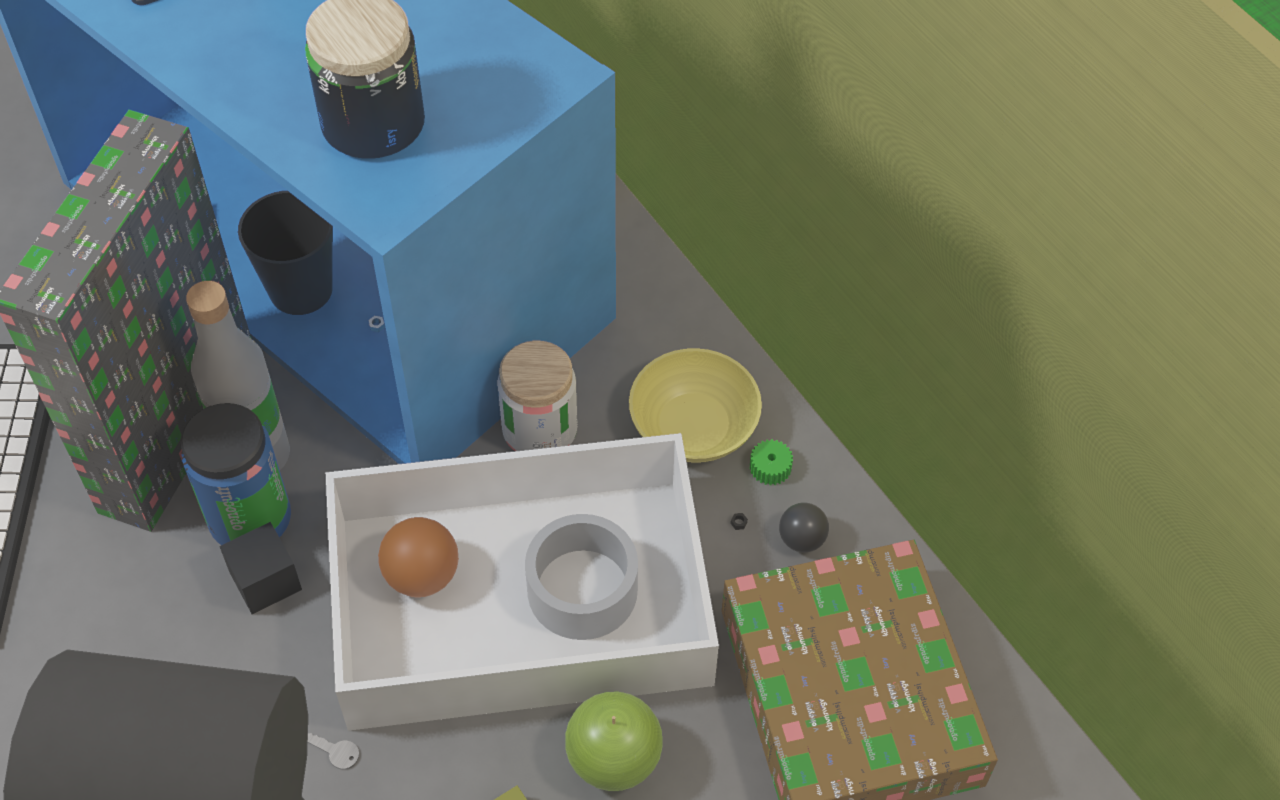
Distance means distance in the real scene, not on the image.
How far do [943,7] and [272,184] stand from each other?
2.186 feet

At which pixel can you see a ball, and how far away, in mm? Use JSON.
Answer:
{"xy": [418, 557], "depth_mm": 1456}

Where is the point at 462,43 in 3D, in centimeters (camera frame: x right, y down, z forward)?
(-14.1, -28.3, 141.7)

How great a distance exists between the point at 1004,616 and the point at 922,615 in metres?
0.760

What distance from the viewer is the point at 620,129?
8.218ft

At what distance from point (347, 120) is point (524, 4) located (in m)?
1.346

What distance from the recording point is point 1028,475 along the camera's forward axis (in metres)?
1.949

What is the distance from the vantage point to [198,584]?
59.60 inches

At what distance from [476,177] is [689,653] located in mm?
407

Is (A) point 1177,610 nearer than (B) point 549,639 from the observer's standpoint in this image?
No

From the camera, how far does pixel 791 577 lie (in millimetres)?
1458

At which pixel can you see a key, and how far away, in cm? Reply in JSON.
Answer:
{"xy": [337, 751], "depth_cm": 142.9}

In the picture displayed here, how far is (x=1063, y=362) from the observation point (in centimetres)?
178.0

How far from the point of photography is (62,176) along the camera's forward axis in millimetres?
1745

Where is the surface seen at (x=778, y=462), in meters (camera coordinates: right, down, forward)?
(0.122, 0.055, 1.565)

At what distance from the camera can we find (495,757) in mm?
1430

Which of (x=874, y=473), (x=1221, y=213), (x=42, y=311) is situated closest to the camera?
(x=42, y=311)

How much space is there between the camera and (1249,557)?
1.657 meters

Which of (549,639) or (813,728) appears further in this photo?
(549,639)
